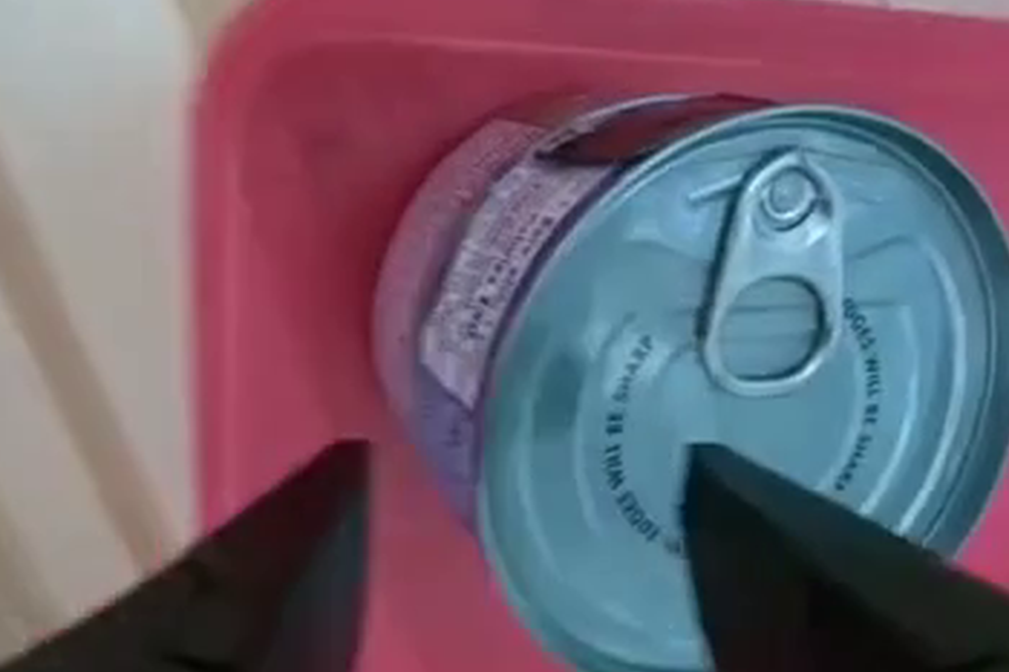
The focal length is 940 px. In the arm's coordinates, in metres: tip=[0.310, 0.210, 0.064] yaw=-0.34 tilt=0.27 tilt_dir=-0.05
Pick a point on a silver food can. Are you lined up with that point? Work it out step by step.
Silver food can: pixel (727, 379)
Going straight down, the gripper lands at: (510, 457)
Gap right in the image ≈ 0.029 m
Gap up in the image ≈ 0.007 m
Image right, in the arm's axes = (cos(yaw), sin(yaw)) = (cos(-0.34), sin(-0.34)) = (0.943, -0.333)
Image up, in the arm's axes = (-sin(yaw), cos(yaw)) = (0.333, 0.943)
Move = gap right · image right + gap up · image up = 0.029 · (0.943, -0.333) + 0.007 · (0.333, 0.943) = (0.030, -0.003) m
Goal = tip + move = (0.310, 0.210) + (0.030, -0.003) = (0.340, 0.207) m
Length of the move = √(0.030² + (-0.003)²) = 0.030 m
Lined up (within 0.02 m)? 0.030 ≥ 0.02, so no
